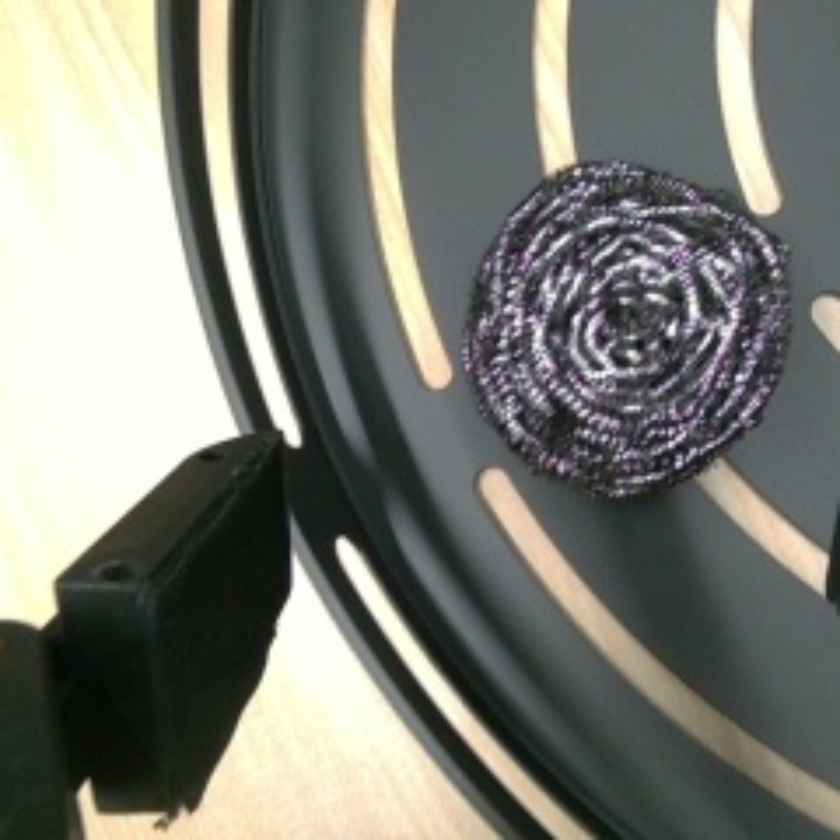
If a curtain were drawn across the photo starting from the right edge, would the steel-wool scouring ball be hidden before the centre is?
yes
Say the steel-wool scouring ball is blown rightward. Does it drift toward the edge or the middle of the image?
the edge
